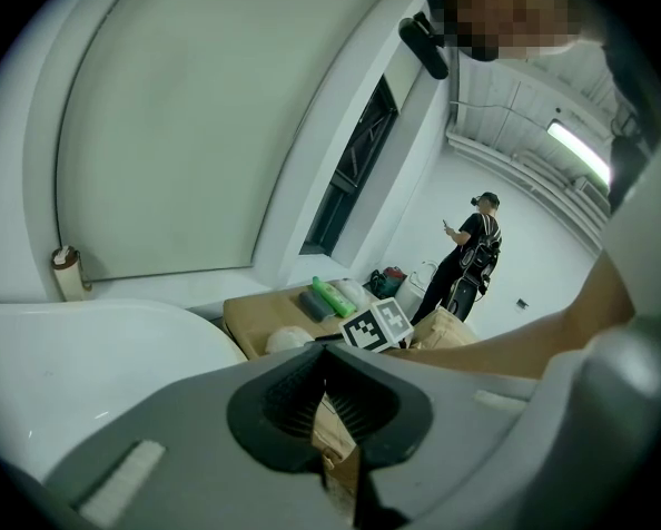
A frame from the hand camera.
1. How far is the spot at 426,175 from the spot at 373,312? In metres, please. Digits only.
2.55
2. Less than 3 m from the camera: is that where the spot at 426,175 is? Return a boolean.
True
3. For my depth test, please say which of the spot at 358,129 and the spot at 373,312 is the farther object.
spot at 358,129
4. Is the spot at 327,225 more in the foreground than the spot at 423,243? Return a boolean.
True
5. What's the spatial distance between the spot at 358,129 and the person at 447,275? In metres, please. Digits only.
1.60
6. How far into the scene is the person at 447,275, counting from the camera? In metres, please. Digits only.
1.49
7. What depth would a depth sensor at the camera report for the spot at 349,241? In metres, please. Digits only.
1.52
